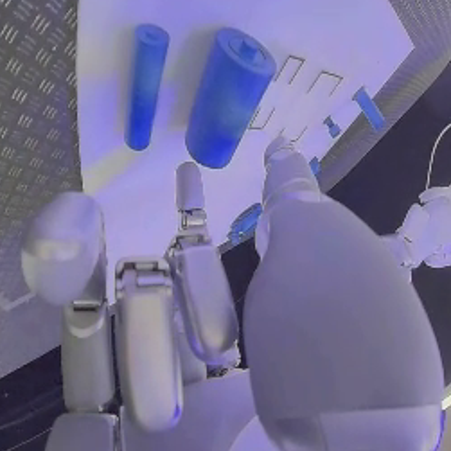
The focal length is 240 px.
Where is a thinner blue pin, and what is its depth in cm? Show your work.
Position in the image: (148, 83)
Edges: (141, 150), (153, 25)
Size in the image = √((153 − 141)² + (150 − 25)²) = 126 px
Physical size ≈ 5.0 cm
Depth = focal length × physical size / size in the image = 240 × 5.0 / 126 = 9.5 cm
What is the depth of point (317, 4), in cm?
12.0
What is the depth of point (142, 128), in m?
0.10
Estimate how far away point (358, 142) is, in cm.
51.4
